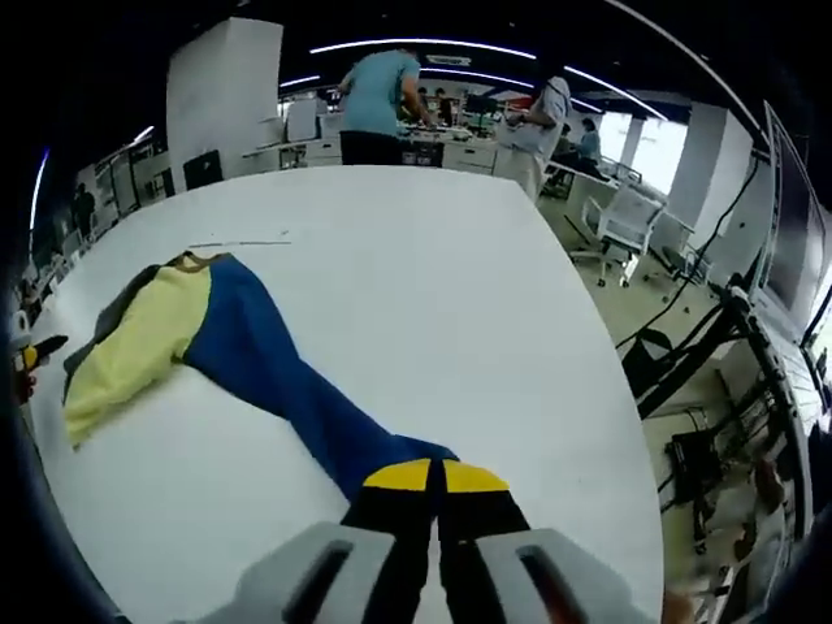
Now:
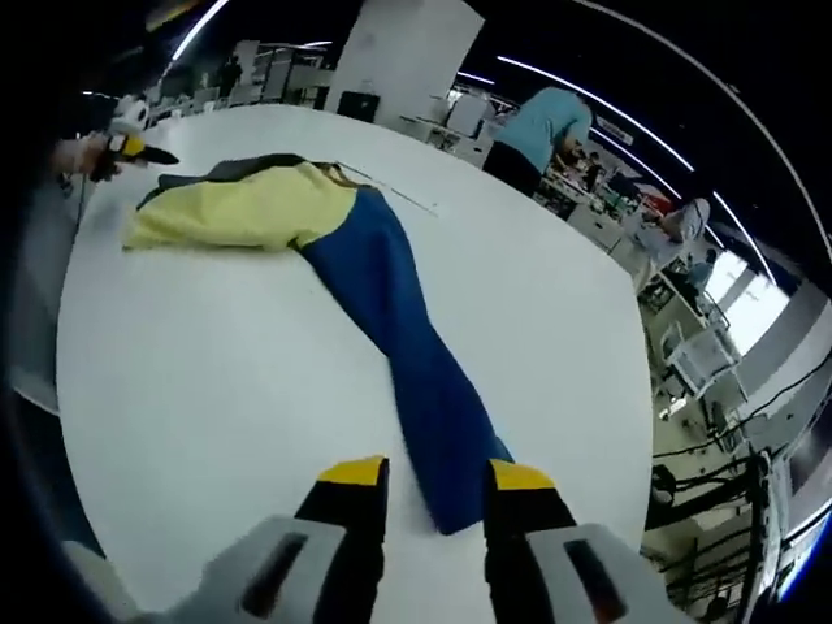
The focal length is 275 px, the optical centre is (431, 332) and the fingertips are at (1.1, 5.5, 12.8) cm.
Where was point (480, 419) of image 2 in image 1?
[372, 429]
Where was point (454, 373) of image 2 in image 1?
[335, 401]
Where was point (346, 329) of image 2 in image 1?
[246, 414]
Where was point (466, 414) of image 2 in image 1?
[356, 432]
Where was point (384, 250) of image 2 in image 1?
[242, 316]
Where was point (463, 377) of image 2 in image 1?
[344, 400]
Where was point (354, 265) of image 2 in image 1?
[227, 347]
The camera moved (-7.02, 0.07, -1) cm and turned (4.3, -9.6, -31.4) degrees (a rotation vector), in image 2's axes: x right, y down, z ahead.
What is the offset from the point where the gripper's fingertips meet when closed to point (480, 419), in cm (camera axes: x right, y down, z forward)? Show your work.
Same point in image 1: (372, 429)
Lens distortion: small
Corrected for the turn = (372, 429) rotated by (-4.3, 9.6, 31.4) degrees = (369, 415)
Shift in x = 369 - 480 = -111 px
Pixels from centre = 369 - 431 = -62 px
Depth = (focal length * move right - pixels from centre * move ahead) / shift = (275 * (-7.02) - (-62) * (-1)) / (-111) = (-1930.5 - 62) / (-111) = -1992.5 / (-111) = 18.0 cm
Right of the camera ~ 3.3 cm
Down from the camera ~ 6.0 cm
Offset = (right, down, depth) - fingertips = (3.3, 6.0, 18.0) - (1.1, 5.5, 12.8) = (2.2, 0.5, 5.2) cm
Between the fingers? no
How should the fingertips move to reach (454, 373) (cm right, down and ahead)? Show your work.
Same point in image 1: (335, 401)
Lens distortion: small
Corrected for the turn = (335, 401) rotated by (-4.3, 9.6, 31.4) degrees = (355, 372)
Shift in x = 355 - 454 = -99 px
Pixels from centre = 355 - 431 = -76 px
Depth = (focal length * move right - pixels from centre * move ahead) / shift = (275 * (-7.02) - (-76) * (-1)) / (-99) = (-1930.5 - 76) / (-99) = -2006.5 / (-99) = 20.3 cm
Right of the camera = (x - centre x) * depth / focal length = (454 - 431) * 20.3 / 275 = 1.7 cm
Down from the camera = (y - centre y) * depth / focal length = (373 - 332) * 20.3 / 275 = 3.0 cm
Offset = (right, down, depth) - fingertips = (1.7, 3.0, 20.3) - (1.1, 5.5, 12.8) = (0.6, -2.5, 7.5) cm
Between the fingers? no
